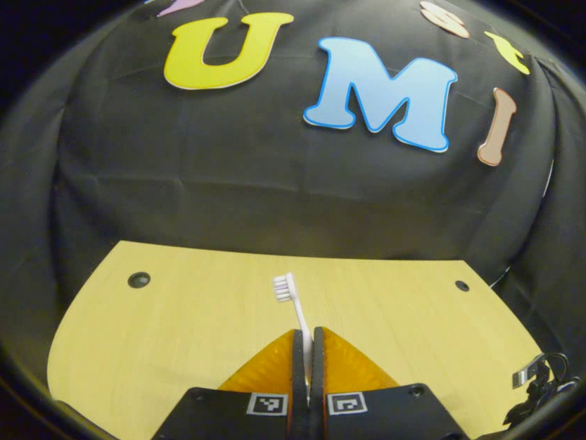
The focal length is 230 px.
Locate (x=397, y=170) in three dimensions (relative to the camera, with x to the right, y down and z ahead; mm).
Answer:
(273, -151, 526)

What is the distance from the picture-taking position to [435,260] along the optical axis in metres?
0.641

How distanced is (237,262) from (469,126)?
0.783 m

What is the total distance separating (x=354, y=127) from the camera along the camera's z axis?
488 mm

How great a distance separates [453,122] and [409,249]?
0.465 meters

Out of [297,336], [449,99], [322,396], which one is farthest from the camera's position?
[449,99]

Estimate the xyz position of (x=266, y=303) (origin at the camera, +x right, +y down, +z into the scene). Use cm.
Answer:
(-5.3, 18.7, 41.3)

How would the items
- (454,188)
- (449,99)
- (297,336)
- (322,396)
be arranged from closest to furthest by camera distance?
(322,396) < (297,336) < (449,99) < (454,188)

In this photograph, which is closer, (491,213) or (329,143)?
(329,143)

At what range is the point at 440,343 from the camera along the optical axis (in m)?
0.323

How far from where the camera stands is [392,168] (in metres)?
0.524

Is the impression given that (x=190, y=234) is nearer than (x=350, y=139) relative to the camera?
No

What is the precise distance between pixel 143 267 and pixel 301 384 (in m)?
0.516

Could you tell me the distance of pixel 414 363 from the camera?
0.285 m

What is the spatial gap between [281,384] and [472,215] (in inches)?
31.64

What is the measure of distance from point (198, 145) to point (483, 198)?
2.922 feet

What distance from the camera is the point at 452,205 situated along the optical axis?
1.844ft

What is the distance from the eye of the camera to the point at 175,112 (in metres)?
0.457

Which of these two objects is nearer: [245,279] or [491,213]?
[245,279]

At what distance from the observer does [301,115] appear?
0.479m

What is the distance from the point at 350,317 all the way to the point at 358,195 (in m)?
0.337

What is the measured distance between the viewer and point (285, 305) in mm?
411

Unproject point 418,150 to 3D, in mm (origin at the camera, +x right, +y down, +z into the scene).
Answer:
(330, -216, 498)
